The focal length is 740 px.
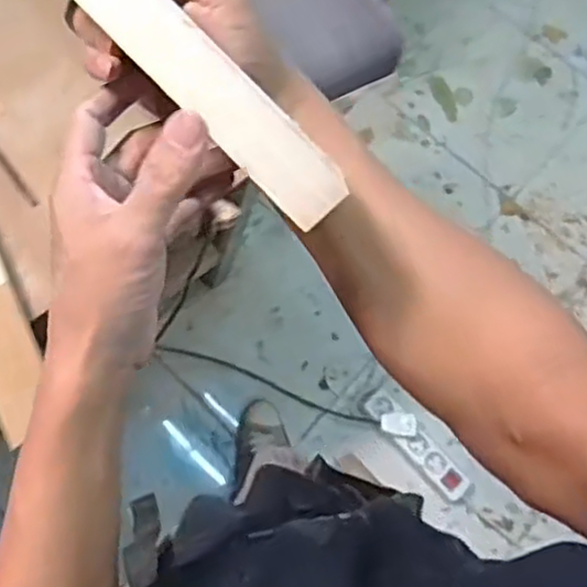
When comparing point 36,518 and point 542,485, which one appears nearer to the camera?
point 36,518

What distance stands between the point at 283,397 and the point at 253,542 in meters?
0.990

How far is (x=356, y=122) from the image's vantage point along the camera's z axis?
1.653 meters

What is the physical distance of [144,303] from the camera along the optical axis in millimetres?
325

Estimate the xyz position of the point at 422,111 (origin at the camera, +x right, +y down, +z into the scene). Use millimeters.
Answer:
(279, -413, 1694)

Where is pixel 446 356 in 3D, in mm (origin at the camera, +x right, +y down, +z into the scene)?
(78, 31, 427)

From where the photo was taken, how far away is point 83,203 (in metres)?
0.331

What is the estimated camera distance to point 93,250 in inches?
12.66

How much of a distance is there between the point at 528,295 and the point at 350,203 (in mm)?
107

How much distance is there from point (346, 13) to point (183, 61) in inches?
12.55

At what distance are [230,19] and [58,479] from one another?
0.784 feet

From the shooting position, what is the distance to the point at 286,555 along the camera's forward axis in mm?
433

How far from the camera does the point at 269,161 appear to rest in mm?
337

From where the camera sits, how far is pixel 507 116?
5.731 feet

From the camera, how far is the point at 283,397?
4.795 ft

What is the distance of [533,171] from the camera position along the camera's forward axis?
171.0 cm

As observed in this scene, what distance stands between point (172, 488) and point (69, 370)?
1128mm

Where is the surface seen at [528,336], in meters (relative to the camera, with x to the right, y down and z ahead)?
(0.117, 0.019, 0.417)

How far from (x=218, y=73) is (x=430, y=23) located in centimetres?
165.9
